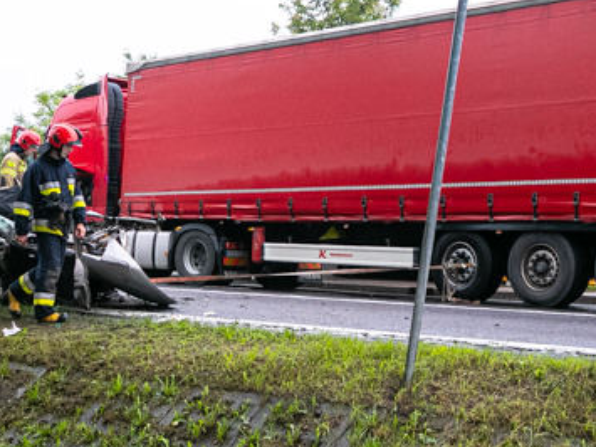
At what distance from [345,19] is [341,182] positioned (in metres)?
16.7

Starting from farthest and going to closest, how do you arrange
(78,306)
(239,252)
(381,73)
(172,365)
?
1. (239,252)
2. (381,73)
3. (78,306)
4. (172,365)

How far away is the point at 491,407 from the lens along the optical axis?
4702mm

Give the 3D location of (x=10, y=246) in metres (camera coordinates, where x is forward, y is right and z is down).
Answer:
(9.44, -2.73, 0.22)

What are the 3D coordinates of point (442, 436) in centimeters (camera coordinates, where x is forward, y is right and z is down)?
(463, 69, 101)

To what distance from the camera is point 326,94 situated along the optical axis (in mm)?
14191

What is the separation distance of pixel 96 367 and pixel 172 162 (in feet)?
34.1

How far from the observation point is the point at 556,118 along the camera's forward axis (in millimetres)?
11559

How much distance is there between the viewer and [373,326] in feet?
29.6

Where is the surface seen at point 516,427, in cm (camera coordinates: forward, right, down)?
(449, 102, 95)

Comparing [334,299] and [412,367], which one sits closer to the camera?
[412,367]

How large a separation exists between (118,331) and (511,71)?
651cm

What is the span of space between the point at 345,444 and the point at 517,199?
25.2 feet

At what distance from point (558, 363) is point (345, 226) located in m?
9.35

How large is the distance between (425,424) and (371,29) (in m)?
9.62

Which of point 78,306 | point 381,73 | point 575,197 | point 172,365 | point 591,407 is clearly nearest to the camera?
point 591,407

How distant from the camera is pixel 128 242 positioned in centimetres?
1753

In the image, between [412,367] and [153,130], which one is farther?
[153,130]

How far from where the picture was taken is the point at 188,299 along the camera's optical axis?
462 inches

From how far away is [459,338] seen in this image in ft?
25.9

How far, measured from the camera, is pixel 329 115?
46.4 ft

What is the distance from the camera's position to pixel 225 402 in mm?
5535

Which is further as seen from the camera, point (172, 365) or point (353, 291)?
point (353, 291)
